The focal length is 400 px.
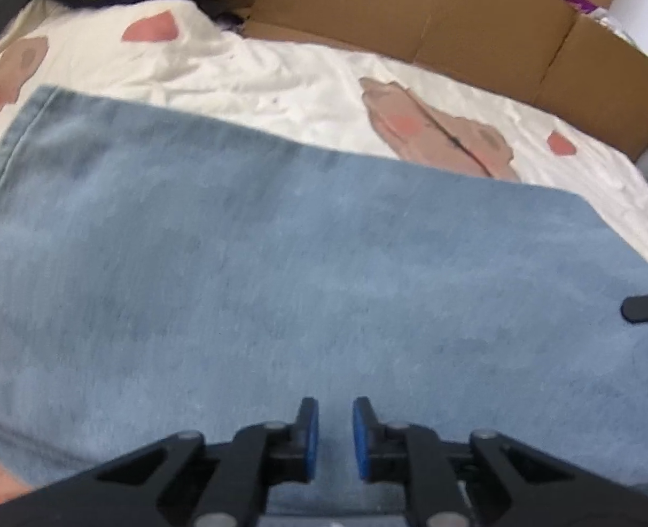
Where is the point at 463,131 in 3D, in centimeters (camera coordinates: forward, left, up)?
(42.6, -16.1, 15.8)

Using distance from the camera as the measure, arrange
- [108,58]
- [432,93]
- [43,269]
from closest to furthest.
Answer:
1. [43,269]
2. [108,58]
3. [432,93]

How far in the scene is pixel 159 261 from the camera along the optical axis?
0.183 meters

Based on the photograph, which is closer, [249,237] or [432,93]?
[249,237]

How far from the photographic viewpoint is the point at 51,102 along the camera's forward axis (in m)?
0.208

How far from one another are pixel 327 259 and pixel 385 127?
0.764 feet

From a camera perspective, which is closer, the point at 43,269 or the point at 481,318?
the point at 43,269

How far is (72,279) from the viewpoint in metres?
0.160

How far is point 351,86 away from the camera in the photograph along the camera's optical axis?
1.409 feet

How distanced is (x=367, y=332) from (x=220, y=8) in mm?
551

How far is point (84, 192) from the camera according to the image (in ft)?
0.620

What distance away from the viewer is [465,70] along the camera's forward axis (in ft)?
1.879

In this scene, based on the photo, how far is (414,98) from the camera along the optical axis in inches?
17.56

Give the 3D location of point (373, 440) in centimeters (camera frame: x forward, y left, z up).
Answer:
(9.6, -1.3, -4.6)

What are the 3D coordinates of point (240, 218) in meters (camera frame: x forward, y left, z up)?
(0.213, 0.046, 0.025)

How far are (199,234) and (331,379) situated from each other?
0.100 metres

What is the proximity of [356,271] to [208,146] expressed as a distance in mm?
123

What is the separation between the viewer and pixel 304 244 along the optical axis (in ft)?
0.702

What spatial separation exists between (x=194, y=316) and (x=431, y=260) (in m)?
0.132

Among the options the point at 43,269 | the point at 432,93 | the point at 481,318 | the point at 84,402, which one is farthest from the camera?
the point at 432,93

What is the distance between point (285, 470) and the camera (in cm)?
8.4

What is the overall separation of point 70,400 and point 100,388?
0.048 feet

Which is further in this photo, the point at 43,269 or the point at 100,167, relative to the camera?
the point at 100,167
